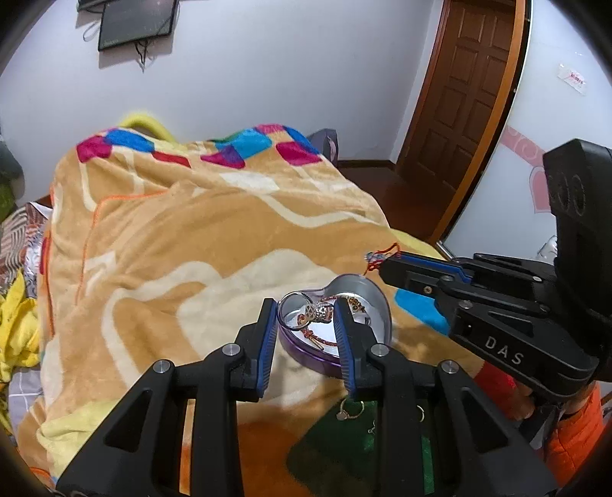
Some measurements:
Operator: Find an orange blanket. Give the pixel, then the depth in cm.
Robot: <215, 230>, 25.4 cm
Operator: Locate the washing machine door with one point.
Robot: not visible
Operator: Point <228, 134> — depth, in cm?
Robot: approx. 124.2 cm
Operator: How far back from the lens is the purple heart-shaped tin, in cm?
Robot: approx. 21.4 cm
